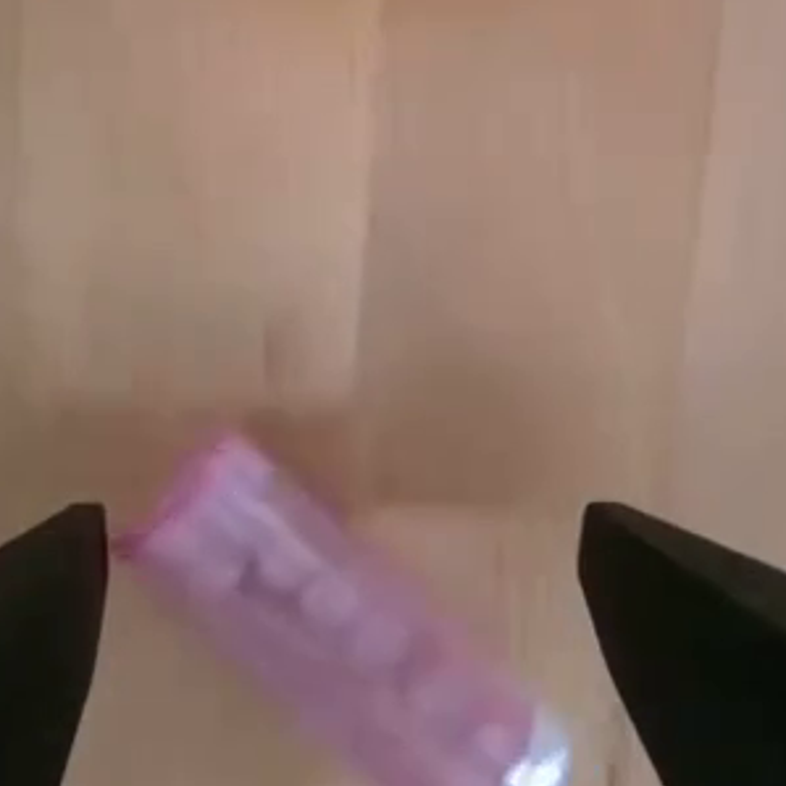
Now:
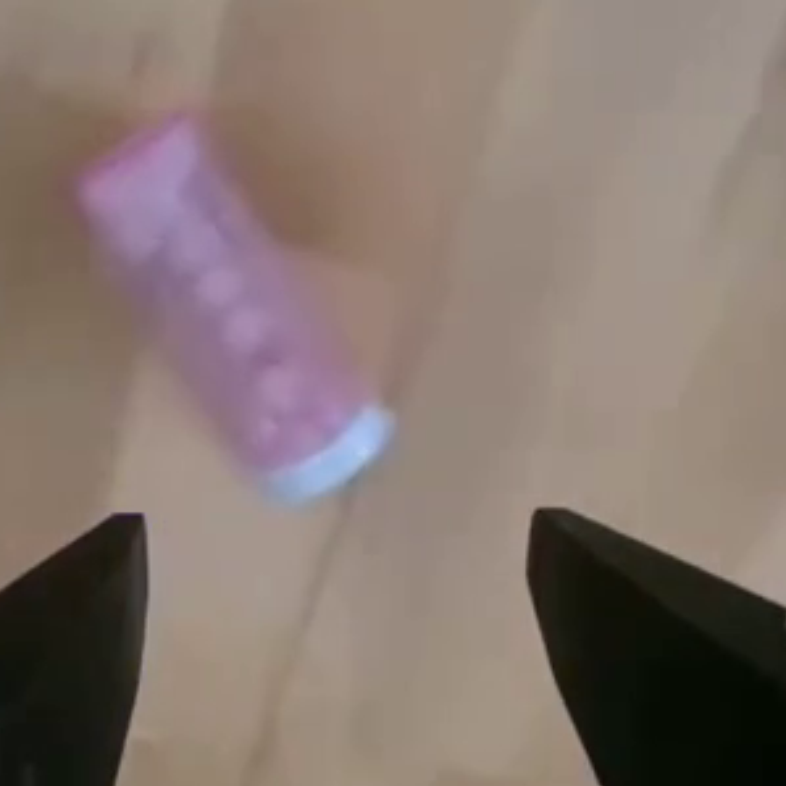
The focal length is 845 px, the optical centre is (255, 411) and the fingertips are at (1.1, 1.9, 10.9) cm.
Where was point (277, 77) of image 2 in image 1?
[432, 322]
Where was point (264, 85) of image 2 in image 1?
[416, 336]
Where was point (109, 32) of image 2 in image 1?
[231, 327]
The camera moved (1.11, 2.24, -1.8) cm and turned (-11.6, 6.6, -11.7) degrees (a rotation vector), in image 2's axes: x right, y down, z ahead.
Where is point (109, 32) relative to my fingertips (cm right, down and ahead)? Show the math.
In image 1: (231, 327)
Lens distortion: small
With the camera's turn undone = (231, 327) rotated by (11.6, -6.6, 11.7) degrees = (167, 134)
Parallax in y = 134 - 32 = 102 px
Pixels from centre = 134 - 411 = -277 px
Depth = (focal length * move down - pixels from centre * move ahead) / parallax = (845 * 2.24 - (-277) * (-1.8)) / 102 = (1892.8 - 498.6) / 102 = 1394.2 / 102 = 13.7 cm
Right of the camera = (x - centre x) * depth / focal length = (109 - 255) * 13.7 / 845 = -2.4 cm
Down from the camera = (y - centre y) * depth / focal length = (32 - 411) * 13.7 / 845 = -6.1 cm
From the fingertips = (right, down, depth) - fingertips = (-2.4, -6.1, 13.7) - (1.1, 1.9, 10.9) = (-3.5, -8.0, 2.8) cm
Would the fingertips close on that exact spot? no
